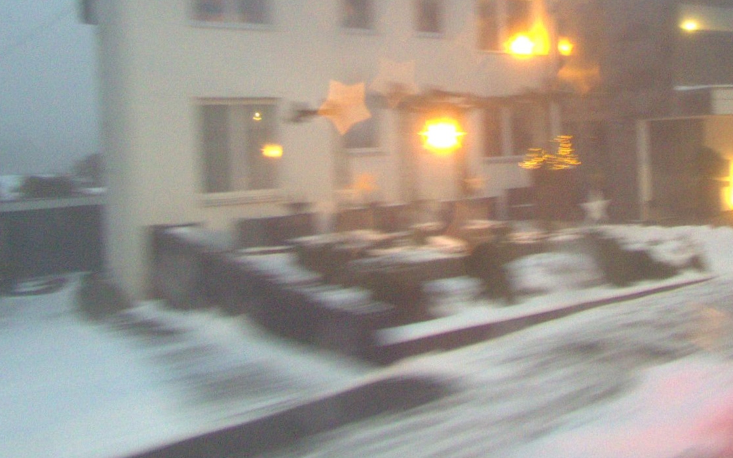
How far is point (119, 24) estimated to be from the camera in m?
13.9

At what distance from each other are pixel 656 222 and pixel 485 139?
15.3ft

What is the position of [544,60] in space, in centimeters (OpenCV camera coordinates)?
(491, -447, 1748)

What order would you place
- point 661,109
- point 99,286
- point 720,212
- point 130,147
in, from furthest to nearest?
1. point 99,286
2. point 720,212
3. point 661,109
4. point 130,147

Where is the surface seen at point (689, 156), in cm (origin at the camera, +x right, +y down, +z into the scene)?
(803, -173, 1584)

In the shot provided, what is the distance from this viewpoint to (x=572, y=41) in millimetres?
17424

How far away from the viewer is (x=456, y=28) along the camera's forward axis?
53.0ft

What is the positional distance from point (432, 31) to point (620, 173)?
5768 millimetres

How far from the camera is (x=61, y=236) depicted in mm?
24024

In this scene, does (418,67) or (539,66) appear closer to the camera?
(418,67)

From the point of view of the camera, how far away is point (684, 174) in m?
15.9

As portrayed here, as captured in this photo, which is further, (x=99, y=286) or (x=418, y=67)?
(x=99, y=286)

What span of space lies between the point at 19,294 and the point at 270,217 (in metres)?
9.37

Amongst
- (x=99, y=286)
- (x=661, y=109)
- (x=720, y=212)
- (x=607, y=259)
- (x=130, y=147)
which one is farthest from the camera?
(x=99, y=286)

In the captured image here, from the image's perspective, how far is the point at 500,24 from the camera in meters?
17.2

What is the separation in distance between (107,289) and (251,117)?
262 inches

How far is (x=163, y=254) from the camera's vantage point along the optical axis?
1130 centimetres

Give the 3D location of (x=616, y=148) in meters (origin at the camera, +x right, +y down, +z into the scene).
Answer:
(6.16, -1.91, 15.73)

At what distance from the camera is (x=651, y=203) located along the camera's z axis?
15174mm

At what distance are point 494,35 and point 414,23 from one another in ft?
13.5

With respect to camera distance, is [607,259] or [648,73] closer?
[607,259]

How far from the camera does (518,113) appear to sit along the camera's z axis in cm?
1817

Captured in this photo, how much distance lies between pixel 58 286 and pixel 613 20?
1685cm
